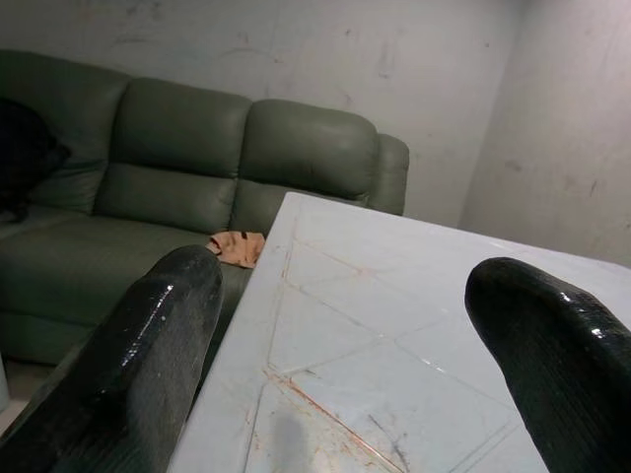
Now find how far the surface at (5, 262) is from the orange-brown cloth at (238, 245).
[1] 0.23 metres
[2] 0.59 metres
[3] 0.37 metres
2

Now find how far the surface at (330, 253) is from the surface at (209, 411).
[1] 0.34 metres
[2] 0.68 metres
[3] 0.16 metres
1

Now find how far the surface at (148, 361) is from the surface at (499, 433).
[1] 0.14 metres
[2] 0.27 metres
2

